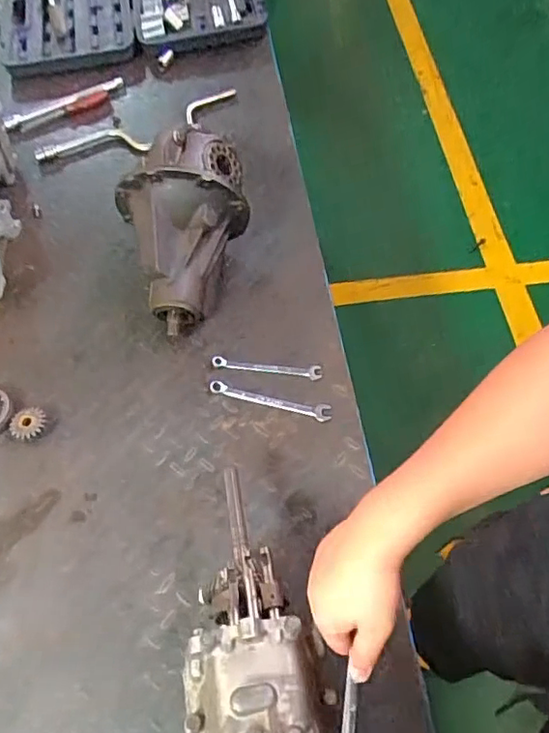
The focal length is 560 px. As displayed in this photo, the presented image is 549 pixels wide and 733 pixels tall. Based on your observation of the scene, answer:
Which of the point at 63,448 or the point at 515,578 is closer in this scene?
the point at 515,578

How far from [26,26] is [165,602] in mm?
1273

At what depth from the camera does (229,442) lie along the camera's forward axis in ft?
2.446

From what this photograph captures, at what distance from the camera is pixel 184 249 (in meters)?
0.777

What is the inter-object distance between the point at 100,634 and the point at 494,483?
47.8cm

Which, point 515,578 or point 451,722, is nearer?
point 515,578

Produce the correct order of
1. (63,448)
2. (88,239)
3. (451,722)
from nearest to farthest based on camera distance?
(63,448) → (88,239) → (451,722)

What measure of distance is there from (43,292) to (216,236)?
30.3 centimetres

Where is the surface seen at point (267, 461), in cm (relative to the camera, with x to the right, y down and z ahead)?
(-1.0, 12.6, 73.3)

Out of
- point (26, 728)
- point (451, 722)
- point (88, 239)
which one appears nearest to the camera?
point (26, 728)

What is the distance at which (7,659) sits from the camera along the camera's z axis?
0.625 meters

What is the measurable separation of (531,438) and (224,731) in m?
0.322

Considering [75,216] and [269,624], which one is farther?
[75,216]

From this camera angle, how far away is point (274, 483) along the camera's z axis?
0.717m

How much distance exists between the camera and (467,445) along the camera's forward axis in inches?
16.55

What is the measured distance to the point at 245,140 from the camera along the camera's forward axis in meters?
1.055

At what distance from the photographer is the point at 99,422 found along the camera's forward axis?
764 millimetres

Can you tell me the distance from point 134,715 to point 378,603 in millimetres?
337

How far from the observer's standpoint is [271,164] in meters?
1.026

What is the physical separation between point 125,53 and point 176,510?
1.024 meters

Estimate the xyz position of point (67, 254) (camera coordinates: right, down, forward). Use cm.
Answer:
(-34.1, -18.4, 91.2)

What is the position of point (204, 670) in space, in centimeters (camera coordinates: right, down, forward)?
(-6.0, 26.1, 47.5)

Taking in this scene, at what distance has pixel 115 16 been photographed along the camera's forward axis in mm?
1256
